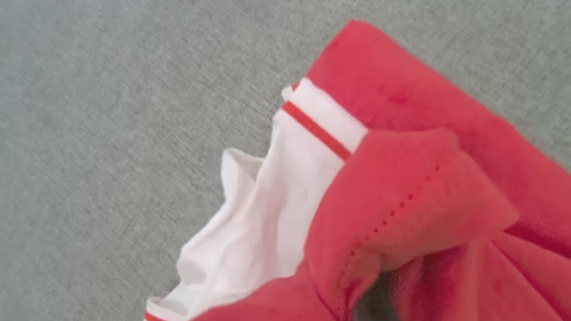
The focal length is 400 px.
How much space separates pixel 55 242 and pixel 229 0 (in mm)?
143

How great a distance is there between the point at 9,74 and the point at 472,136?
245mm

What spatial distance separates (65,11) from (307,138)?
17.0 cm

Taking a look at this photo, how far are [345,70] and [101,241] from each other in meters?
0.134

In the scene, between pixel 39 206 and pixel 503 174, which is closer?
pixel 503 174

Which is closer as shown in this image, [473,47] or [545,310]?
[545,310]

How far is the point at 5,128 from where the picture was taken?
0.757 ft

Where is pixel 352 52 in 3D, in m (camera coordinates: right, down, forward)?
(0.028, -0.044, 0.164)

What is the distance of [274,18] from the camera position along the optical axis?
193 mm

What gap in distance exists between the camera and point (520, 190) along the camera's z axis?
0.423 feet

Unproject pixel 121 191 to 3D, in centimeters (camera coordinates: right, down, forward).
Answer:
(-7.5, 1.5, 19.3)

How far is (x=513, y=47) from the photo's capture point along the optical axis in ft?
0.493

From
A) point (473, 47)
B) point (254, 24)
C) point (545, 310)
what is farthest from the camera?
point (254, 24)

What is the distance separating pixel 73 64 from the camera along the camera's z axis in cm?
22.6

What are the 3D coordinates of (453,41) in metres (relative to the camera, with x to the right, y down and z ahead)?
(0.069, -0.049, 0.159)

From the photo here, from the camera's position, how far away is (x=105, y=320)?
17.7 cm

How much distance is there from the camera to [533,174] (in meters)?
0.129

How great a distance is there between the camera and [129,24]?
0.221 metres

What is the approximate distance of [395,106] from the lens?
0.151 metres

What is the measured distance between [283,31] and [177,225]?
3.90 inches

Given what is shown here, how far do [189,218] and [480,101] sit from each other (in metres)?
0.129

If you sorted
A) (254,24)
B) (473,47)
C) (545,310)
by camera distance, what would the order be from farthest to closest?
1. (254,24)
2. (473,47)
3. (545,310)
